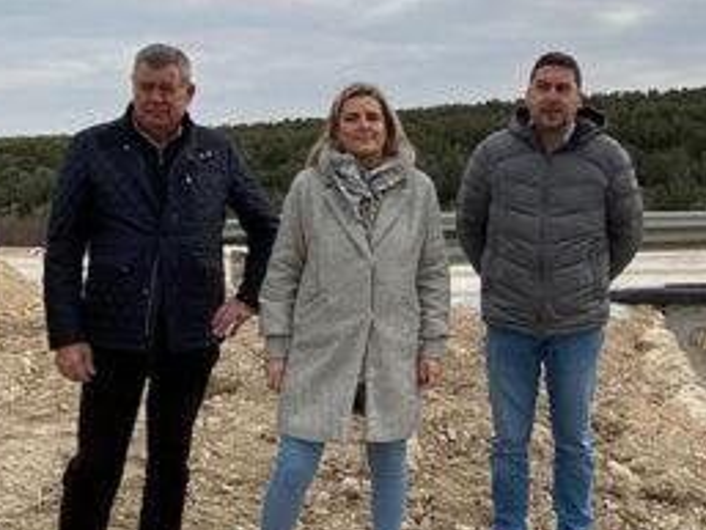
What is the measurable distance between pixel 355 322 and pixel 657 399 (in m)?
4.47

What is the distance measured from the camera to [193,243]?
4.32 meters

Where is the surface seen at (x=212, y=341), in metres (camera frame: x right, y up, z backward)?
(-0.47, -0.26, -4.39)

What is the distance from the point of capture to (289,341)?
4.31 metres

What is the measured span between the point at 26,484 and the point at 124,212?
9.29 ft

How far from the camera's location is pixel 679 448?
7.29 meters

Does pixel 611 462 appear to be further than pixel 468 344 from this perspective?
No

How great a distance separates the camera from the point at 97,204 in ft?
14.0

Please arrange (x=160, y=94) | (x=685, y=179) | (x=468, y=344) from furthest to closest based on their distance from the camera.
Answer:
1. (x=685, y=179)
2. (x=468, y=344)
3. (x=160, y=94)

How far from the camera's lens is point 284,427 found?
13.9ft

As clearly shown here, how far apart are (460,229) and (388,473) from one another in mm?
1002

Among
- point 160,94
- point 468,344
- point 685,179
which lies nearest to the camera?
point 160,94

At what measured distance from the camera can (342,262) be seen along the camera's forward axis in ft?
13.8

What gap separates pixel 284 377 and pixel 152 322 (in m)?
0.47

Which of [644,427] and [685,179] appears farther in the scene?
[685,179]

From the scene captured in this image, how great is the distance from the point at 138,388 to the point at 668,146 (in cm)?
3143

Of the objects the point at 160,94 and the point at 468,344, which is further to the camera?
the point at 468,344

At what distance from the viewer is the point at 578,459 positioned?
4713 millimetres

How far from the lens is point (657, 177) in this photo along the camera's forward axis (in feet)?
97.4

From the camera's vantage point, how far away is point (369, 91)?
424 cm

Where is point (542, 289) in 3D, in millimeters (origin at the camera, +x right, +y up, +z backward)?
(683, -89, -4547)

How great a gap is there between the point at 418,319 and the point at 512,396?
2.01 ft

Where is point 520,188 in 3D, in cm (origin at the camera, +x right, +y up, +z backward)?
(61, 28, -459)
